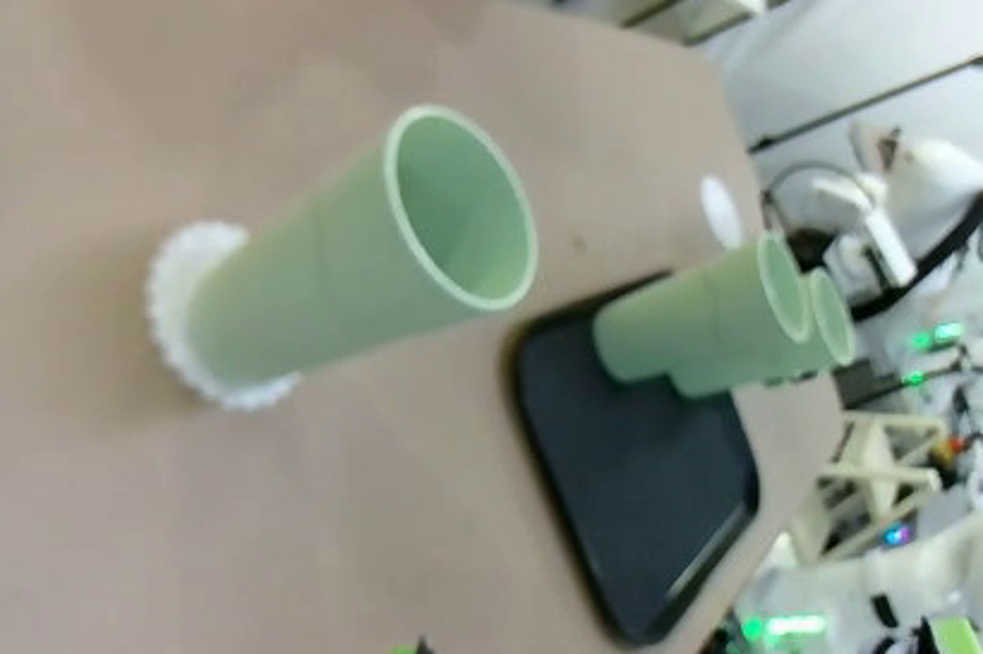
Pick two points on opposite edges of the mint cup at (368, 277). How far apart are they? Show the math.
Actual size: about 7.1 cm
Endpoints: (305, 199), (413, 334)
Size in the image = sqrt((413 - 305)^2 + (334 - 199)^2) = 173 px
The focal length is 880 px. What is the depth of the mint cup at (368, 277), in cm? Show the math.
Depth = focal length * actual size / size in the image = 880 * 7.1 / 173 = 36.1 cm
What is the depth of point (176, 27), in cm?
43.2
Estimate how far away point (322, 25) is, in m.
0.538
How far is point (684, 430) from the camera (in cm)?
80.3
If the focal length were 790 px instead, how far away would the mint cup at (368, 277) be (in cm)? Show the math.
Depth = focal length * actual size / size in the image = 790 * 7.1 / 173 = 32.4 cm
